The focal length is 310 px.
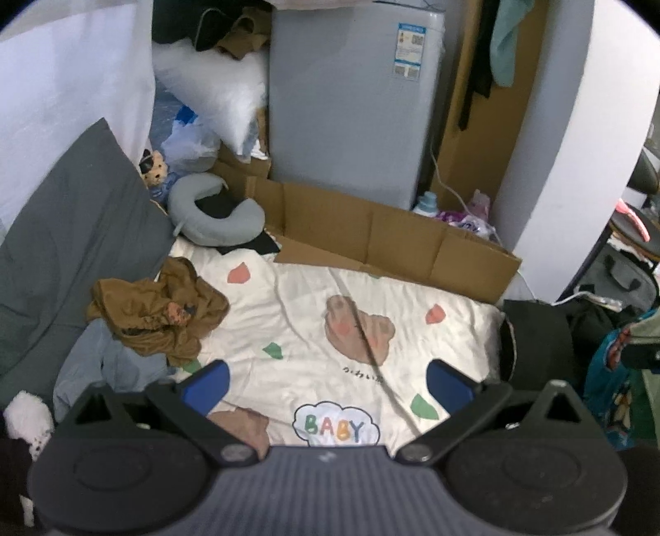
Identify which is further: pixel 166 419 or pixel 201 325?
pixel 201 325

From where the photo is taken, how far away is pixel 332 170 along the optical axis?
0.691 metres

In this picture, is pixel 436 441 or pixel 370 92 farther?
pixel 370 92

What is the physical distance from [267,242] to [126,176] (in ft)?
1.294

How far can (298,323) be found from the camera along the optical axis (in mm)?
660

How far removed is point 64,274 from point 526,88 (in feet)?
3.501

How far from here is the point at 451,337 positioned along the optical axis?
66.8 cm

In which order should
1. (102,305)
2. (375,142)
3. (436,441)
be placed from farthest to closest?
(375,142)
(102,305)
(436,441)

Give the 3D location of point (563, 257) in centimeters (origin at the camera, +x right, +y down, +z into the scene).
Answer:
(55.5, -8.2, 55.9)

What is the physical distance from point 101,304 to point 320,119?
0.593 meters

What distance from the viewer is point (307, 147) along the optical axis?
666 mm

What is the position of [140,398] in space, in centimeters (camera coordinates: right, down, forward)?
(-6.0, 3.4, 8.1)

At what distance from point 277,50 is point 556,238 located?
741 millimetres

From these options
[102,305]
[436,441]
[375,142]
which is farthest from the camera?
[375,142]

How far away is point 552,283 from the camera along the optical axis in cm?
61.7

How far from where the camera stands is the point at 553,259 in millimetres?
574

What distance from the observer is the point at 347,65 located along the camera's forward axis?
0.494 meters

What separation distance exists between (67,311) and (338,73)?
2.324ft

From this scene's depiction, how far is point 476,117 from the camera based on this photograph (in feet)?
1.998

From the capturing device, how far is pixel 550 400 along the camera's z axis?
0.232ft

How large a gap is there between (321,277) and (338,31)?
0.566 meters

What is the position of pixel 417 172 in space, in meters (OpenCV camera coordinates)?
(0.210, -0.279, 0.651)

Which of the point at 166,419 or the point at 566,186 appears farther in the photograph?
the point at 566,186
